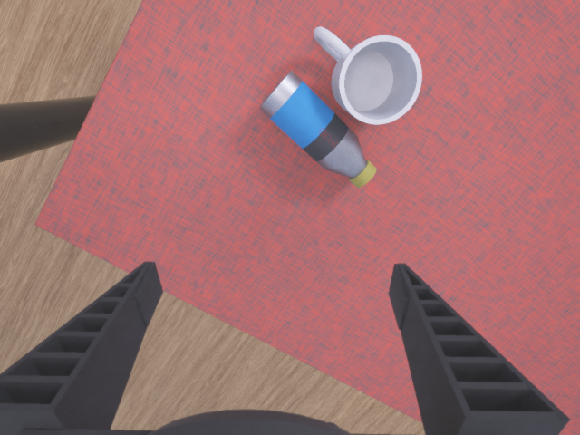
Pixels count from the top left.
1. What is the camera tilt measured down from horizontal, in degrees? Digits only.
69
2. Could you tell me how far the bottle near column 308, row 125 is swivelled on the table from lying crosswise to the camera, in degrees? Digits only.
43
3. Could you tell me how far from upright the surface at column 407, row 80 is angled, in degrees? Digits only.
3
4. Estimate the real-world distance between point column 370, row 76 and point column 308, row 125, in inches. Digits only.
3.7
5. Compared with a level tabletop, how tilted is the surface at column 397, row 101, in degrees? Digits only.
87
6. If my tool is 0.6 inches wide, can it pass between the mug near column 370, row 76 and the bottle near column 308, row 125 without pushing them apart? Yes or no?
No
